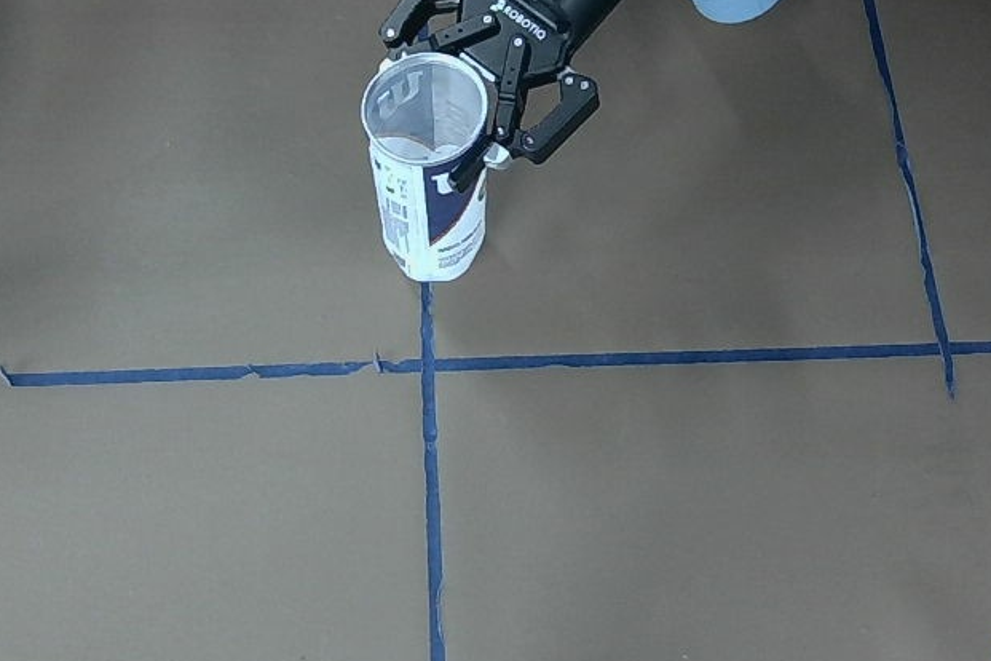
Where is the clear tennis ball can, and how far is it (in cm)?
(423, 110), 74.1 cm
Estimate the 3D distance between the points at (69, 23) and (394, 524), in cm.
51.1
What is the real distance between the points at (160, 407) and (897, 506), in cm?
54.7
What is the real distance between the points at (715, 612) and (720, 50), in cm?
46.9
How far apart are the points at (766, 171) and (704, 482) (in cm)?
26.8
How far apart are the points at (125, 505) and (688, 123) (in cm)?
53.2
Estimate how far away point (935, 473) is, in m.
0.817
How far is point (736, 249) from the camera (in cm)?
88.6
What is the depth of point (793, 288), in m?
0.877
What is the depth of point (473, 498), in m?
0.795
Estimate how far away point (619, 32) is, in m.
0.966
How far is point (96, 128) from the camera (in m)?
0.907
